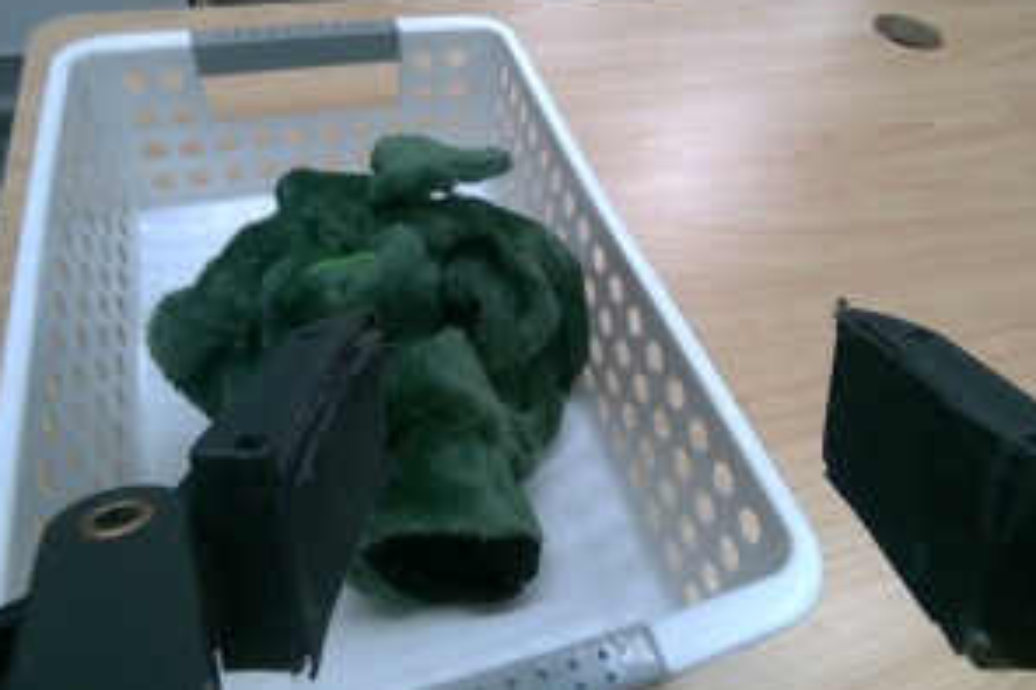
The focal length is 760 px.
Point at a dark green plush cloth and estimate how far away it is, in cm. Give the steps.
Pixel: (372, 239)
Opposite edges: (278, 201), (526, 477)
Apparent size = √((526 − 278)² + (477 − 201)²) = 371 px
True size ≈ 11.1 cm
Depth = focal length × true size ÷ apparent size = 760 × 11.1 ÷ 371 = 22.7 cm
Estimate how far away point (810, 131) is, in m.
0.425
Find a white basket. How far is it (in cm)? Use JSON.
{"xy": [680, 572], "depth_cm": 22.8}
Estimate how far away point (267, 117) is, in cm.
31.2
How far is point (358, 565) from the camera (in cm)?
20.7
